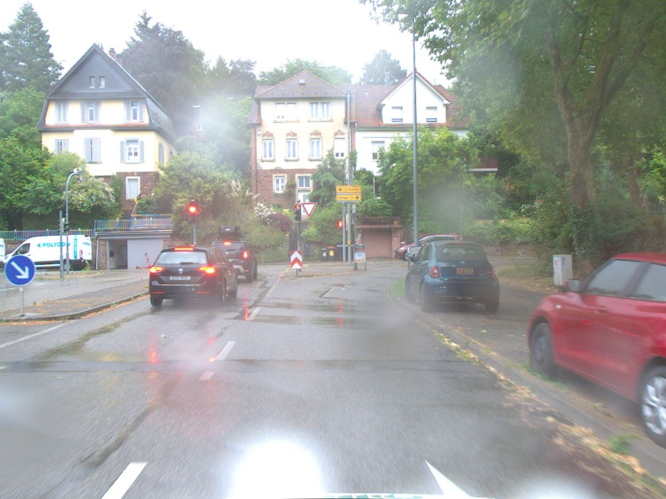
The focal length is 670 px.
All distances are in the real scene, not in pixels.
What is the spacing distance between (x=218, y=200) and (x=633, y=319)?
4957 centimetres

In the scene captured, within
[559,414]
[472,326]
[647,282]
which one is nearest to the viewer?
[647,282]

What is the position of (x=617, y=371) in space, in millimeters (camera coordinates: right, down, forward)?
(2510, 1026, 5917)

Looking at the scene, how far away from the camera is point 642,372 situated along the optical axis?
5556 millimetres

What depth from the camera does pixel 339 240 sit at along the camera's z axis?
170 ft

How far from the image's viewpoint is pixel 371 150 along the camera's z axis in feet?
195

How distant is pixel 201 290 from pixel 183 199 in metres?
36.4

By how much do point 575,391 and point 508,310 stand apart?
7852 millimetres

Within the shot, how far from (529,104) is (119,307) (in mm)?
17658

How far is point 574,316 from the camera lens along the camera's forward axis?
22.9 ft

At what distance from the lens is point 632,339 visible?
5.72 meters

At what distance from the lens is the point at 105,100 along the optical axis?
193 ft

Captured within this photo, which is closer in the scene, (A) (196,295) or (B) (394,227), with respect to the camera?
(A) (196,295)

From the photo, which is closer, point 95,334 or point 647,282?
point 647,282

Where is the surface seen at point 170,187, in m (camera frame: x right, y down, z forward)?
(-12.46, -4.52, 51.48)

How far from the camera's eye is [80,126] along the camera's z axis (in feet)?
191

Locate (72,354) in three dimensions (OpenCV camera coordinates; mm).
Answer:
(-5308, 2043, 13729)

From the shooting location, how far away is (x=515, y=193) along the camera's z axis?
55.9 metres

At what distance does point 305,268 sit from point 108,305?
1450cm

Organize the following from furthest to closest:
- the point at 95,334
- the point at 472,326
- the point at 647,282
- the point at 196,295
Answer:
the point at 196,295, the point at 95,334, the point at 472,326, the point at 647,282

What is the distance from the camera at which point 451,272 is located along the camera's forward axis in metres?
14.5

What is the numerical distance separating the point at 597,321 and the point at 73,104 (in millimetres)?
59449

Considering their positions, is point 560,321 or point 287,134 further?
point 287,134
